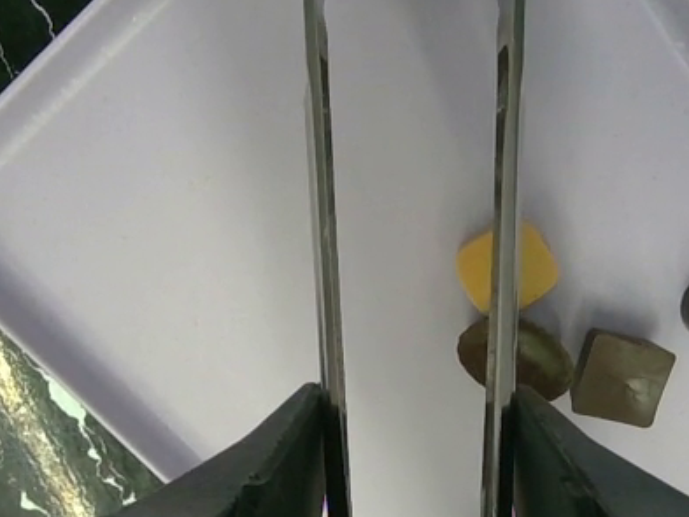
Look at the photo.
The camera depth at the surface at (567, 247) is 8.2 inches.
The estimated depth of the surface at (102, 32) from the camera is 8.2 inches.
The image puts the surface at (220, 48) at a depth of 8.2 inches.
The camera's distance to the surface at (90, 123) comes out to 8.6 inches.
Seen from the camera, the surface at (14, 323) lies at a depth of 9.1 inches.
